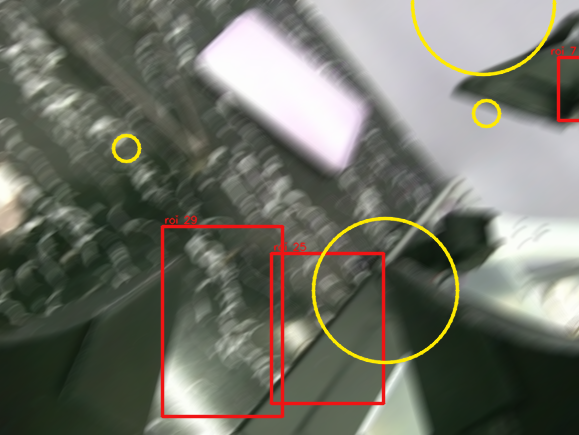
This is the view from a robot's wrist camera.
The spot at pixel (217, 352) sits 407 millimeters from the camera.
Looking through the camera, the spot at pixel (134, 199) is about 427 millimeters away.
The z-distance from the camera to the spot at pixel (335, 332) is 496 millimeters.
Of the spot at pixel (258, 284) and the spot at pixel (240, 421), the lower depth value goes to the spot at pixel (240, 421).
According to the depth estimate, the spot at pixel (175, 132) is 484 millimeters from the camera.
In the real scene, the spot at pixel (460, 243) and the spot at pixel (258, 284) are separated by 302 millimeters, point to point.
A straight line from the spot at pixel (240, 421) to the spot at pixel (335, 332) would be 172 millimeters long.
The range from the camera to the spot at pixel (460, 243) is 516 millimeters.
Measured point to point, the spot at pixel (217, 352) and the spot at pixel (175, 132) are 294 millimeters apart.
